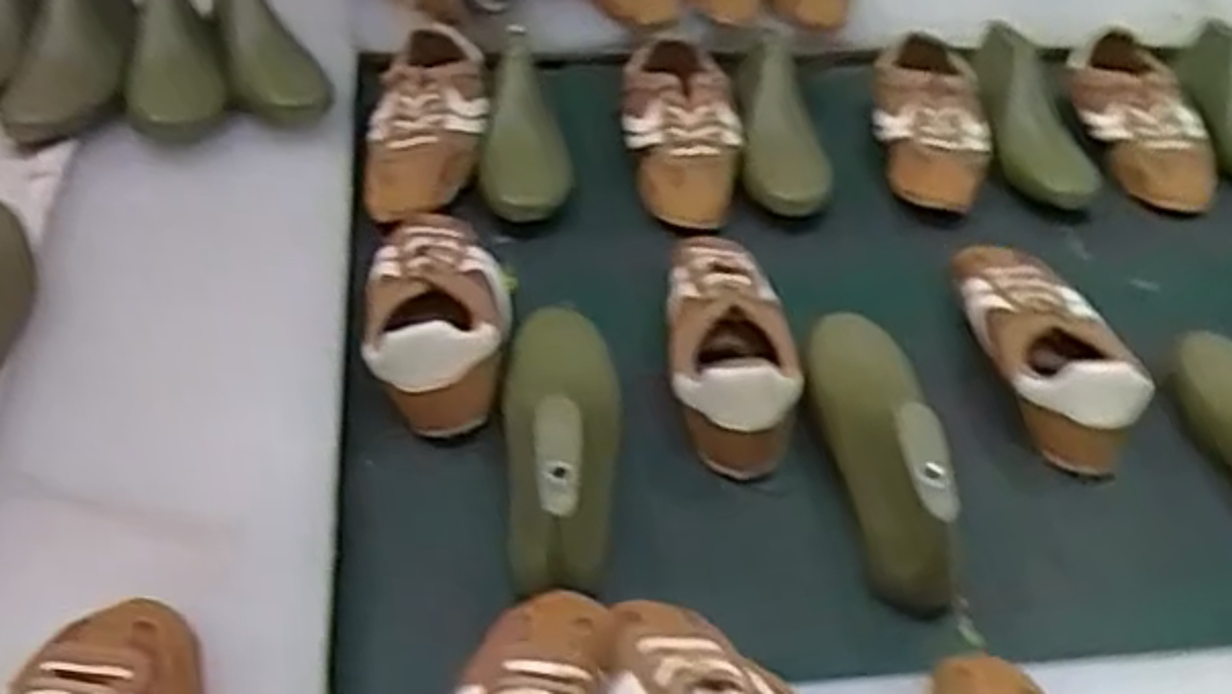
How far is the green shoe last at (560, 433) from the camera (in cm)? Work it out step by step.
Edges: (560, 305), (560, 586)
Real size parallel to the image plane ≈ 19.6 cm
Apparent size = 586 - 305 = 281 px
Focal length ≈ 1240 px
Depth = focal length · real size / apparent size = 1240 · 19.6 / 281 = 86.5 cm
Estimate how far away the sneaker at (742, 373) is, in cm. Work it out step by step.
Edges: (731, 241), (739, 480)
Real size parallel to the image plane ≈ 18.5 cm
Apparent size = √((739 - 731)² + (480 - 241)²) = 239 px
Depth = focal length · real size / apparent size = 1240 · 18.5 / 239 = 96.0 cm
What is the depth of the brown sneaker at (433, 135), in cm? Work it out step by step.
Edges: (447, 25), (390, 223)
Real size parallel to the image plane ≈ 18.9 cm
Apparent size = √((447 - 390)² + (223 - 25)²) = 206 px
Depth = focal length · real size / apparent size = 1240 · 18.9 / 206 = 113.8 cm
